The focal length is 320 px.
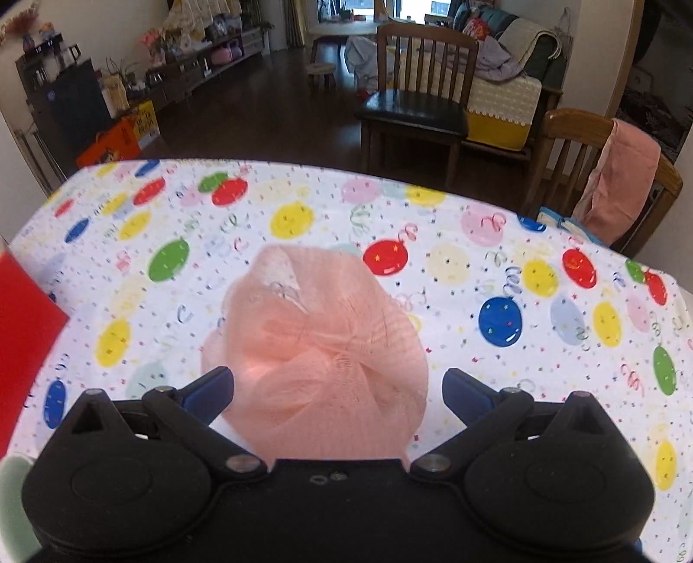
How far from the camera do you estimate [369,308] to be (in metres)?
0.117

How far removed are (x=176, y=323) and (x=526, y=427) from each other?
0.789 feet

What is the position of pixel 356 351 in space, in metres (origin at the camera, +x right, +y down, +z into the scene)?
(0.006, 0.019, 0.110)

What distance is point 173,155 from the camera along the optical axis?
178.0 cm

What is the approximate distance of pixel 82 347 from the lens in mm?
220

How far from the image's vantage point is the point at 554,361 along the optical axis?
19.9 cm

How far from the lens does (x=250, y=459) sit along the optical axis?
0.187 feet

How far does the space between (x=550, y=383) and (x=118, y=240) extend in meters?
0.427

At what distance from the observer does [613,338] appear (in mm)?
203

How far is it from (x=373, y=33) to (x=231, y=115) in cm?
140.2

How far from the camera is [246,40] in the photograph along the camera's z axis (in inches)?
106.35

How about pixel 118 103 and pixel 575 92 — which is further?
pixel 118 103

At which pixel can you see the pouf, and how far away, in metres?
[320,347], 0.112 metres

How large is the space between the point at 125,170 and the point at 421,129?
0.986 meters

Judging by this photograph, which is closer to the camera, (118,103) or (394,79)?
(394,79)

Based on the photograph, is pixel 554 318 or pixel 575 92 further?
pixel 575 92

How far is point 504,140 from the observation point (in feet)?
4.261

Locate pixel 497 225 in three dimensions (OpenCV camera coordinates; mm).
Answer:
(149, -67, 276)
